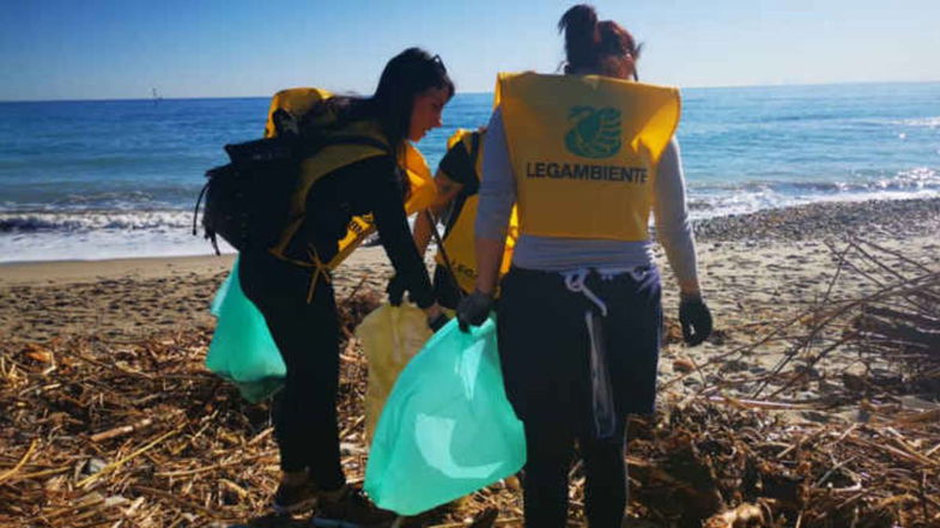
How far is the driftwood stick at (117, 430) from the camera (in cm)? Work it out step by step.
Edge pixels: (90, 440), (153, 421)
True size ~ 30.5 cm
Apparent size = sqrt((153 - 90)**2 + (440 - 421)**2) = 66 px
Focal length ~ 770 px
Distance = focal length * true size / apparent size = 770 * 30.5 / 66 = 355.8 cm
